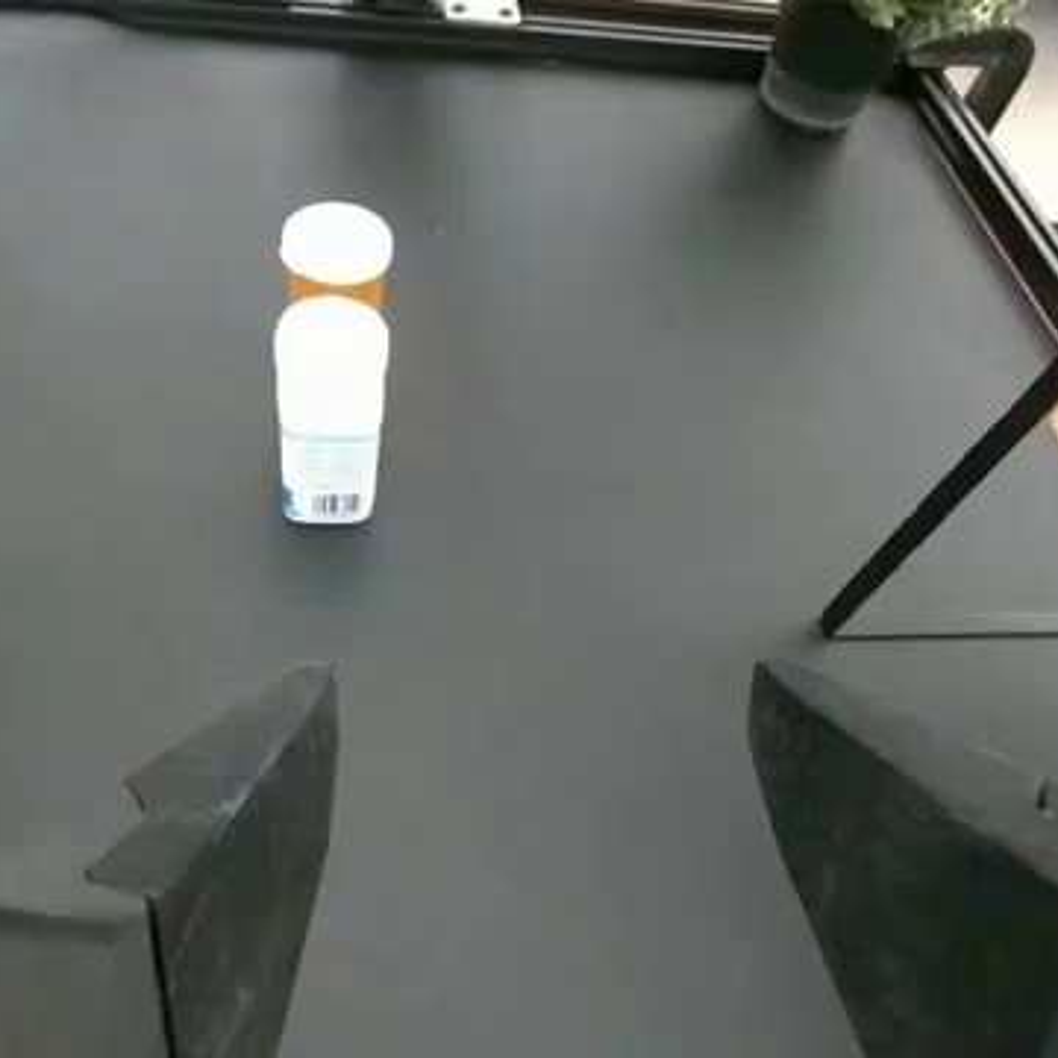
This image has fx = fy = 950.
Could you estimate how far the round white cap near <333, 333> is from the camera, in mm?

It's roughly 335mm from the lens.

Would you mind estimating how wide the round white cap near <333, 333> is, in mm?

I'd put it at 41mm.

